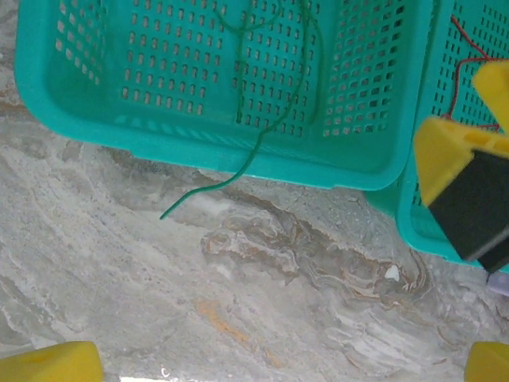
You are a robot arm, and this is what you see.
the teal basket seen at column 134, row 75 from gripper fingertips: 0.291 m
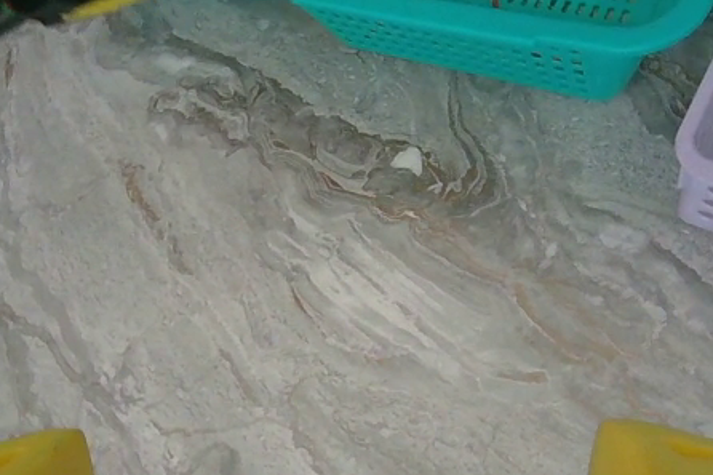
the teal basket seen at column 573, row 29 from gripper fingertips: 0.240 m
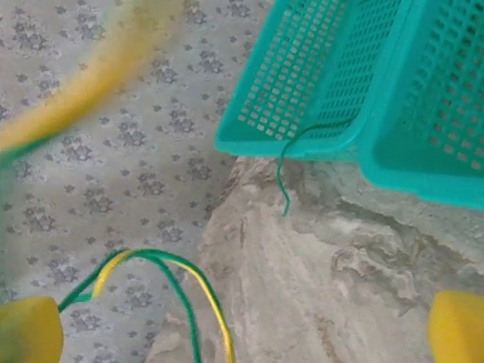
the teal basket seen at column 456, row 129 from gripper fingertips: 0.282 m
